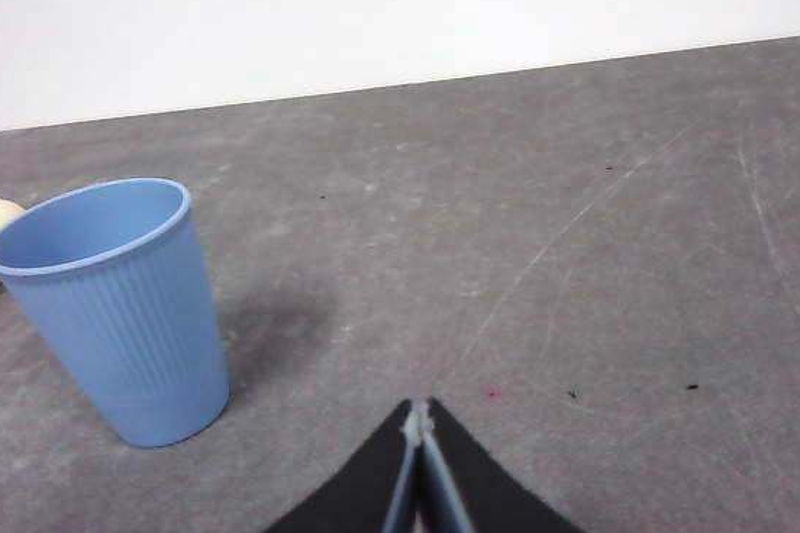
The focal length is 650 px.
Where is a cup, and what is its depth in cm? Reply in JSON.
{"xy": [100, 262], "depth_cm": 24.5}
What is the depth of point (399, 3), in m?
0.682
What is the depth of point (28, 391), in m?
0.356
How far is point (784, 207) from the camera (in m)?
0.401
